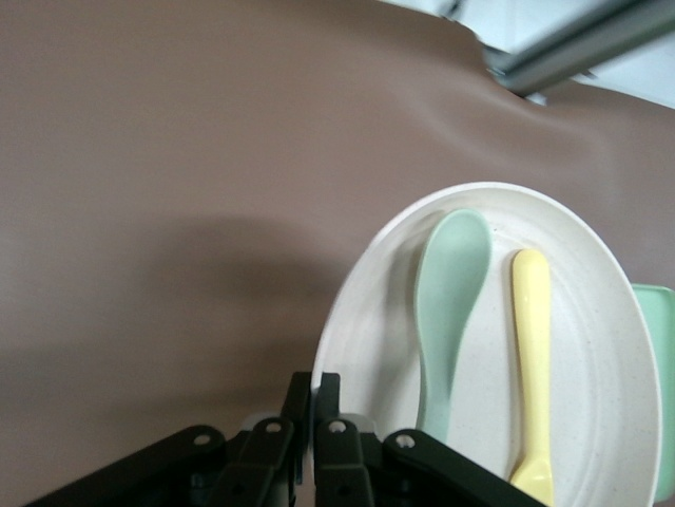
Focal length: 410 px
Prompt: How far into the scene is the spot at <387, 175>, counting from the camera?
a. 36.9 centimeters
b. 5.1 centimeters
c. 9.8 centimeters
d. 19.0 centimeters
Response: a

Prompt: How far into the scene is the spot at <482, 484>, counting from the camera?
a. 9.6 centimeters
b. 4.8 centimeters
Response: a

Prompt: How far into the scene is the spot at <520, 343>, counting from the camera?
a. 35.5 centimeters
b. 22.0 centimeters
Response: b

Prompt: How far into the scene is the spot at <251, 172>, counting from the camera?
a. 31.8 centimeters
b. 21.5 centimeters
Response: a

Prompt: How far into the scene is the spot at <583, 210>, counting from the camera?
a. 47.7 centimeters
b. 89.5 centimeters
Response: a

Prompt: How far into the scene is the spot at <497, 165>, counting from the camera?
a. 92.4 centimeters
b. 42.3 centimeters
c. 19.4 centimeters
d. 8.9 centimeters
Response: b

